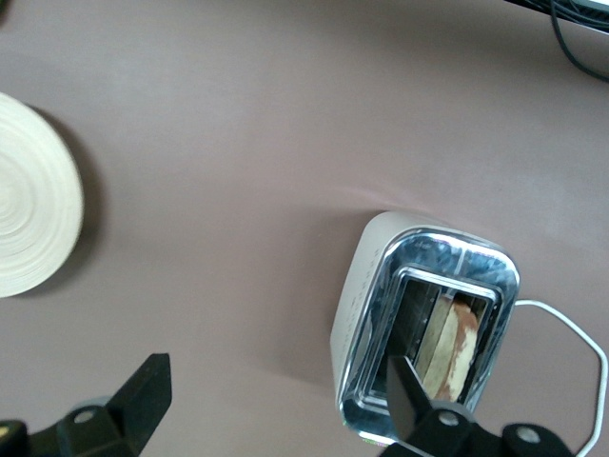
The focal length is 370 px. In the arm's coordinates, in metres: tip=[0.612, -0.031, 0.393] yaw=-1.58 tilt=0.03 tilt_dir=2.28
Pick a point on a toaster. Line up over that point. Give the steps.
Toaster: pixel (381, 287)
Going straight down, the gripper lands at: (302, 235)
Error right in the picture ≈ 0.085 m
Error up in the picture ≈ -0.028 m
Picture right, in the arm's axes = (cos(yaw), sin(yaw)) = (cos(-1.58), sin(-1.58)) = (-0.009, -1.000)
Picture up, in the arm's axes = (-sin(yaw), cos(yaw)) = (1.000, -0.009)
Move = error right × picture right + error up × picture up = 0.085 × (-0.009, -1.000) + (-0.028) × (1.000, -0.009) = (-0.029, -0.085) m
Target = tip + move = (0.612, -0.031) + (-0.029, -0.085) = (0.583, -0.116) m
Length of the move = √((-0.029)² + (-0.085)²) = 0.090 m
Lined up already (within 0.02 m)? 0.090 ≥ 0.02, so no
